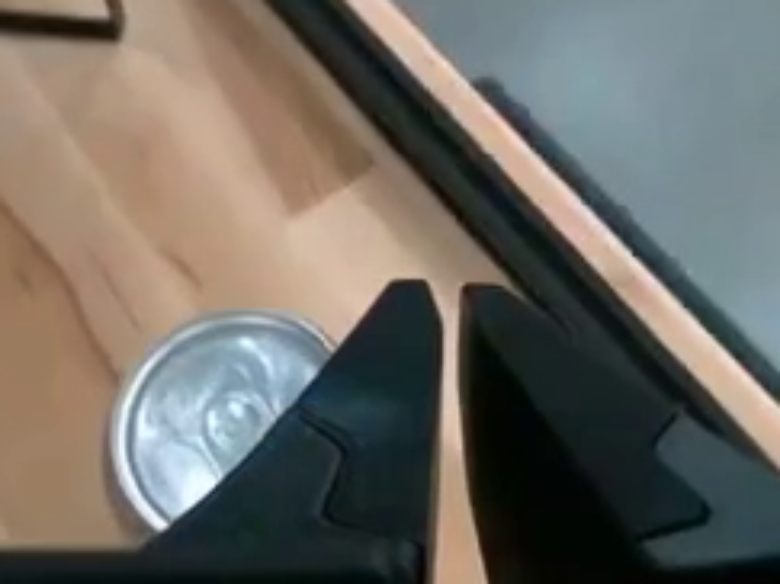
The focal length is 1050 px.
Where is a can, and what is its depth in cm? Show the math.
Position in the image: (223, 377)
Endpoints: (117, 482), (285, 314)
Size in the image = √((285 - 117)² + (482 - 314)²) = 238 px
Actual size ≈ 4.9 cm
Depth = focal length × actual size / size in the image = 1050 × 4.9 / 238 = 21.6 cm
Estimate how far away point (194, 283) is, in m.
0.368
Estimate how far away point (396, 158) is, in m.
0.395
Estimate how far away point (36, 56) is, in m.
0.414
